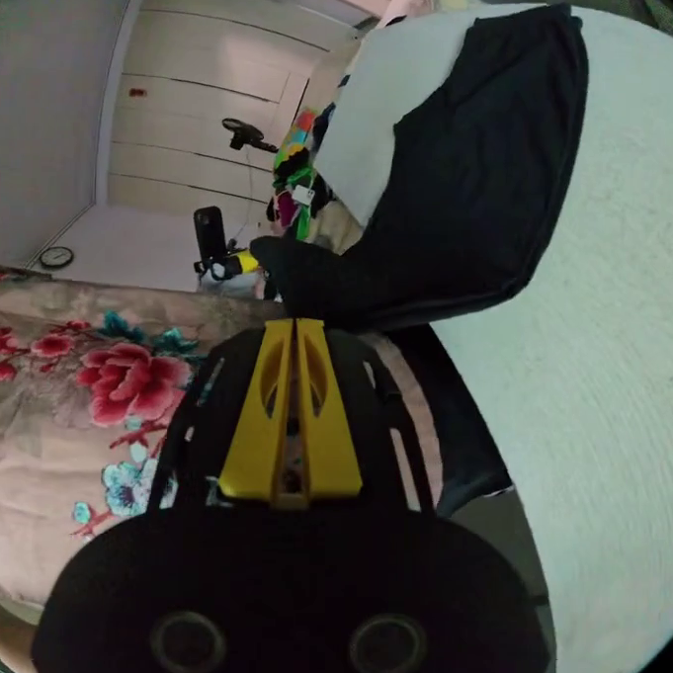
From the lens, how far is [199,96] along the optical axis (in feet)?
6.69

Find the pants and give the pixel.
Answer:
(481,174)

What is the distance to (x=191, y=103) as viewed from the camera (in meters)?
2.06

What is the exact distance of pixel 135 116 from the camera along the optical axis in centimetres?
192.7

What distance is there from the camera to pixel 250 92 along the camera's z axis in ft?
7.14

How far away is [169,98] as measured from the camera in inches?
76.24

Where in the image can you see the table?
(658, 352)

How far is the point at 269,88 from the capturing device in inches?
86.48

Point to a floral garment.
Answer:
(66, 391)

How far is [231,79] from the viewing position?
6.602ft

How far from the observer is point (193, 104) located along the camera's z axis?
6.817ft
